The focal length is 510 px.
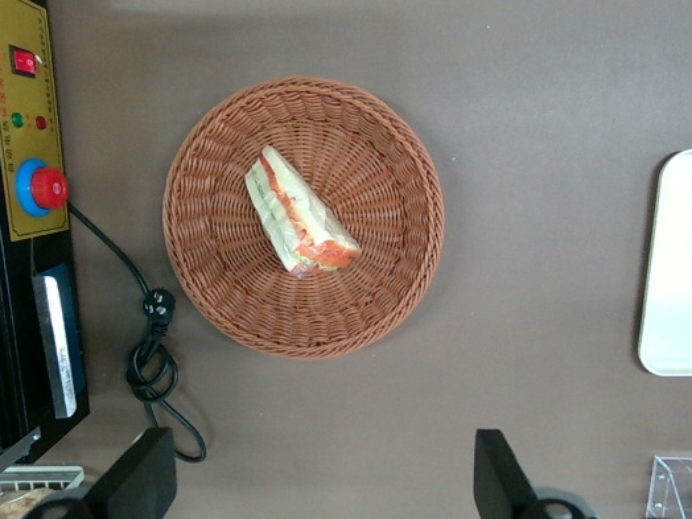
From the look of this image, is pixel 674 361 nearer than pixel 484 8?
No

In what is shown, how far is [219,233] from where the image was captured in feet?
1.917

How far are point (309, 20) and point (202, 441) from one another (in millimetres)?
508

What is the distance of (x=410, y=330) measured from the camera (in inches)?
23.81

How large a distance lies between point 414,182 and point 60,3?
42.0 centimetres

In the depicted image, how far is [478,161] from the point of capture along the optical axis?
22.27 inches

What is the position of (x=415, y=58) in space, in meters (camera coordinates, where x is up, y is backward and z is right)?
(0.214, -0.550, 0.074)

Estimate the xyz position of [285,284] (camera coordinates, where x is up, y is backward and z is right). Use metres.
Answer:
(-0.029, -0.591, -0.068)

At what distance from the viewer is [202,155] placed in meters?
0.543

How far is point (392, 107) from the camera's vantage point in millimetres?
560

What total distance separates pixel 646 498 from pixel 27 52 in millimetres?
869

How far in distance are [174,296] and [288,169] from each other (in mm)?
219

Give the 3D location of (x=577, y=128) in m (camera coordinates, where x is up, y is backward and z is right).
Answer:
(0.143, -0.554, 0.254)

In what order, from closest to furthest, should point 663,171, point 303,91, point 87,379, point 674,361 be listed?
point 303,91
point 663,171
point 674,361
point 87,379

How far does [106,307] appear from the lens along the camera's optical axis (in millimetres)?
619

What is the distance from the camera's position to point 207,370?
62.7 centimetres

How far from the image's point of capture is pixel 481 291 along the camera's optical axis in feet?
1.942

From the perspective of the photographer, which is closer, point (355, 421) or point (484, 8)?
point (484, 8)

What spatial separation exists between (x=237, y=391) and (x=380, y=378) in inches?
7.00

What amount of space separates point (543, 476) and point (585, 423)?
0.087 metres

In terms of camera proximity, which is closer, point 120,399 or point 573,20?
point 573,20

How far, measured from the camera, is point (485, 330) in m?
0.600

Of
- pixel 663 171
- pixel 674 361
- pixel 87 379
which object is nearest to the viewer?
pixel 663 171
